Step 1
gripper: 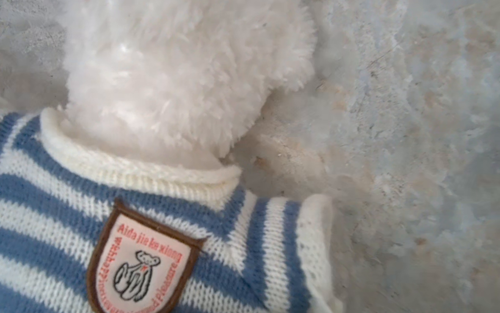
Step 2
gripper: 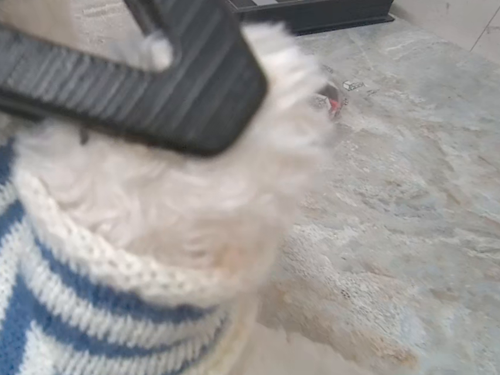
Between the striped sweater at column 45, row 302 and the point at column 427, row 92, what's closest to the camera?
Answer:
The striped sweater at column 45, row 302.
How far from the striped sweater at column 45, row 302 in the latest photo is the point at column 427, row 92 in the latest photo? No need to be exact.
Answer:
Around 50 centimeters.
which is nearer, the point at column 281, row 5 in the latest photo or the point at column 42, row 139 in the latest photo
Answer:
The point at column 42, row 139 in the latest photo.
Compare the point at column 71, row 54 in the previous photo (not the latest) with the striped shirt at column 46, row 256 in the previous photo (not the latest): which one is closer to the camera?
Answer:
The striped shirt at column 46, row 256 in the previous photo (not the latest).
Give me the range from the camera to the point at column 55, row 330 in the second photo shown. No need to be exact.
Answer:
Around 7 centimeters.
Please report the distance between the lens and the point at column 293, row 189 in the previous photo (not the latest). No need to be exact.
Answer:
Around 18 centimeters.
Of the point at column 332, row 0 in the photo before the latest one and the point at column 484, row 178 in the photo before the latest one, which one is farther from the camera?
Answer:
The point at column 332, row 0 in the photo before the latest one.
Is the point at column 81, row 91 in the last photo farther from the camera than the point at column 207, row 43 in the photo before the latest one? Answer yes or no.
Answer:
No.
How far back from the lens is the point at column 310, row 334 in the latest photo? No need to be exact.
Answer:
Around 28 centimeters.
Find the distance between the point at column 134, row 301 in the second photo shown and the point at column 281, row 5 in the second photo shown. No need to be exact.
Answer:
Around 50 centimeters.
